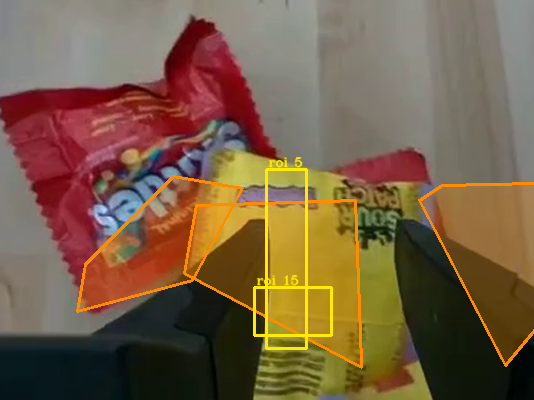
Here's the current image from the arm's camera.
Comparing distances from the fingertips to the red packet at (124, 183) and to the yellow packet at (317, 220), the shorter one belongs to the yellow packet.
